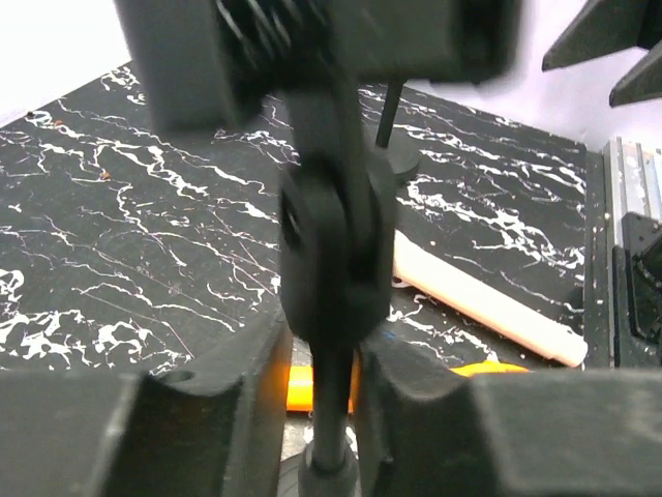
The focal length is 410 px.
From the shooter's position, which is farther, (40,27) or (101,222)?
(40,27)

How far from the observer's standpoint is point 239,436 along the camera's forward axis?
5.8 centimetres

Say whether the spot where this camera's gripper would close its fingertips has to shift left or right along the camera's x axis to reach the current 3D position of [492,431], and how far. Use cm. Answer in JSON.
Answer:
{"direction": "right", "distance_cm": 1.6}

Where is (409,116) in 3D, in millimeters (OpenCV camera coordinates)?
(130, -206, 615)

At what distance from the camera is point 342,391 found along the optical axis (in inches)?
4.36

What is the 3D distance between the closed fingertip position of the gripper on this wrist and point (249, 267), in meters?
0.260

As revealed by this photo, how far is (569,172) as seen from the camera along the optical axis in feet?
1.856

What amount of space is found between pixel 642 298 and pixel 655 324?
0.031 meters

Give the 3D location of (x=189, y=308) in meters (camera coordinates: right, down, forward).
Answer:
(-0.120, 0.050, 0.363)

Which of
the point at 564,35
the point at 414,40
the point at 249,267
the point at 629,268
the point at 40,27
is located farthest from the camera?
the point at 40,27

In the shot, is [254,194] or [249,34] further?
[254,194]

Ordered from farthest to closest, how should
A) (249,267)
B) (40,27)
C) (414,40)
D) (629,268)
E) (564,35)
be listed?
1. (40,27)
2. (629,268)
3. (249,267)
4. (564,35)
5. (414,40)

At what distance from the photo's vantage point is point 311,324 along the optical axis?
0.298ft

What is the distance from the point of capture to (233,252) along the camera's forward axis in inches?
16.11

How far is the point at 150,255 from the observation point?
396mm

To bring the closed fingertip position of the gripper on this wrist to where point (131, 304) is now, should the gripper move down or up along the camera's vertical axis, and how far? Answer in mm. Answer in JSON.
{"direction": "down", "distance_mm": 29}

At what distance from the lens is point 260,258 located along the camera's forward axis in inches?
16.05

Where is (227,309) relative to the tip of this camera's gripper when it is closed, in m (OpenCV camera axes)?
(-0.085, 0.033, 0.217)

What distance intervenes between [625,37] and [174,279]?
16.92 inches

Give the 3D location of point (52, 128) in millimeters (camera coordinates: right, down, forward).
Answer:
(-344, -156, 508)

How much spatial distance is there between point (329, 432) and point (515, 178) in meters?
0.519

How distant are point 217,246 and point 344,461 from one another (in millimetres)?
315

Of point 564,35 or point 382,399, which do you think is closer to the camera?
point 382,399

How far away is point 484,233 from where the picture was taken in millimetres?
467

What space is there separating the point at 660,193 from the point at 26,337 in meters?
0.764

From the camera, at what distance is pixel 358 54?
0.066 m

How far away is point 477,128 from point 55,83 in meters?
0.606
